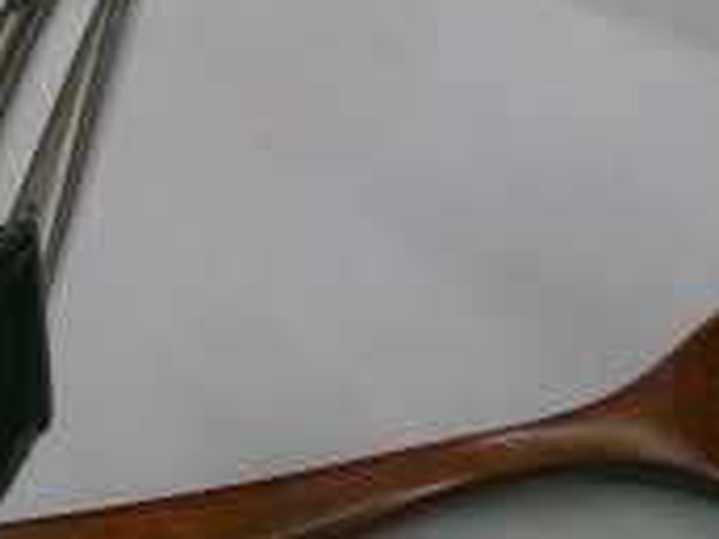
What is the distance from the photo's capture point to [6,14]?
0.800 ft

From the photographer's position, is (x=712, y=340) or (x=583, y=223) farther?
(x=583, y=223)

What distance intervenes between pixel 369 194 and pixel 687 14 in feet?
0.280

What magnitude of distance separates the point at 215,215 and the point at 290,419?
0.170 feet

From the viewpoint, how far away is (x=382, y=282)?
0.172 meters

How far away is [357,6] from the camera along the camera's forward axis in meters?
0.222

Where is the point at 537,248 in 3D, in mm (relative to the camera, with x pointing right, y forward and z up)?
(33, 170, 4)

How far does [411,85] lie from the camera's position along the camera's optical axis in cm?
20.2

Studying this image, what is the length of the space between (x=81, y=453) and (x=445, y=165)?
0.088 meters

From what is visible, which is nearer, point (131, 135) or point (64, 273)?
point (64, 273)

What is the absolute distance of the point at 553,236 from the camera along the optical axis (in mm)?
171

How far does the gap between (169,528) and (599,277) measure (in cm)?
8.4

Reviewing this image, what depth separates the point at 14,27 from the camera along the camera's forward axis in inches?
9.44

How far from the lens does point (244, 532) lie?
0.473 feet

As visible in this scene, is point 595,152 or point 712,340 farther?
point 595,152

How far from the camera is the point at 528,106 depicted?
19.2 centimetres

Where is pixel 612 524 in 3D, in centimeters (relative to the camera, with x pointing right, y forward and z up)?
(3.8, 13.8, -3.8)
